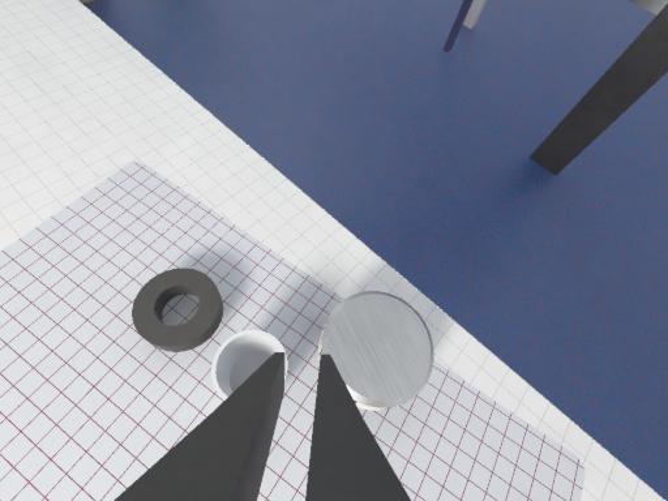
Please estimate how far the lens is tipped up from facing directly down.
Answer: 30 deg
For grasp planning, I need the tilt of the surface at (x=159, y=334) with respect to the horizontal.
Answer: 0 deg
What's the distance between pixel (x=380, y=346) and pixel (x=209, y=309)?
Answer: 131 millimetres
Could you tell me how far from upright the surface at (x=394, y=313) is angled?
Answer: 90 deg
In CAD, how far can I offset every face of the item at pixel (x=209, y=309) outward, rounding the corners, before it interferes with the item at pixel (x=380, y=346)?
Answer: 81 millimetres
